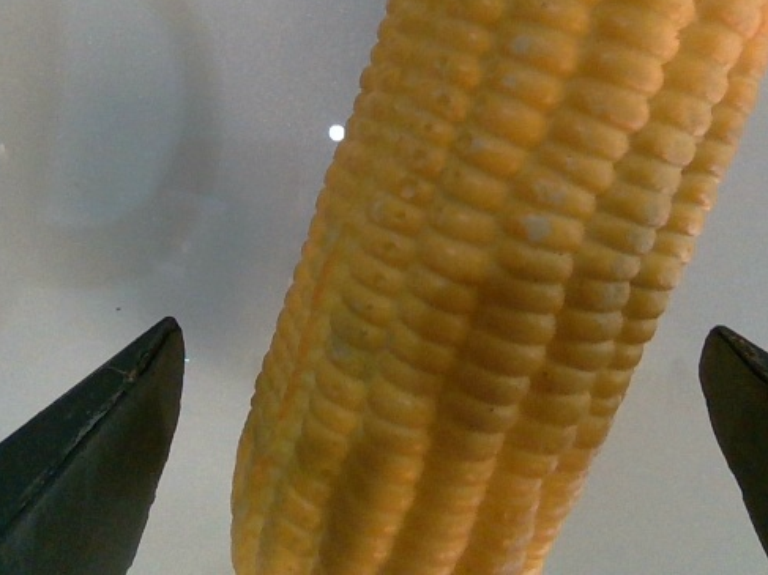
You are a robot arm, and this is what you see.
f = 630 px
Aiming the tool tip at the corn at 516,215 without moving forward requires 1cm to the right and 4cm up.
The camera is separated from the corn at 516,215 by 7cm.
